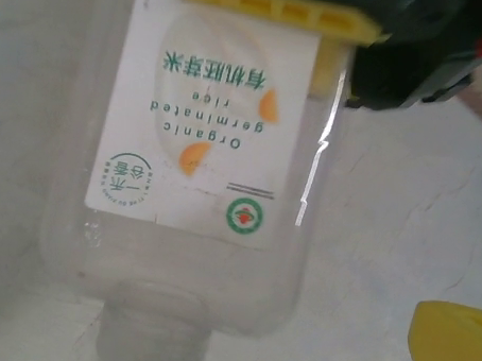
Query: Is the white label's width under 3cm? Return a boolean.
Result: false
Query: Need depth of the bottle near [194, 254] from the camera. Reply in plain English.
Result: Roughly 12.9cm.
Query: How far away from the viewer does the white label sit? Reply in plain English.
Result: Approximately 12.7cm.
